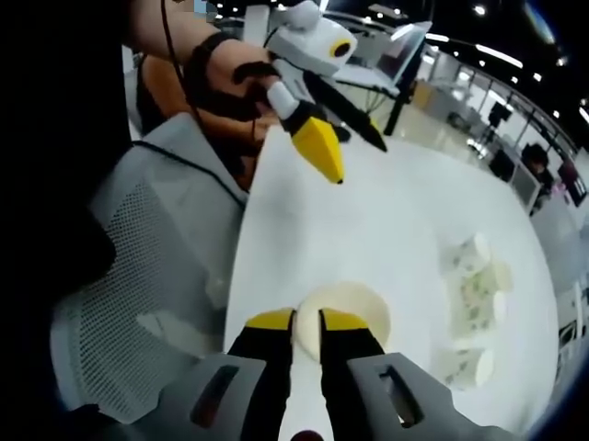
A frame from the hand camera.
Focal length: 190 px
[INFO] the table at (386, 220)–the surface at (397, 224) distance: 2.1 cm
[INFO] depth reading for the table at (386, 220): 31.3 cm
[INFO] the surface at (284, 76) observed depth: 13.1 cm
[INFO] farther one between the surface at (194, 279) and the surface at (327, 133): the surface at (194, 279)
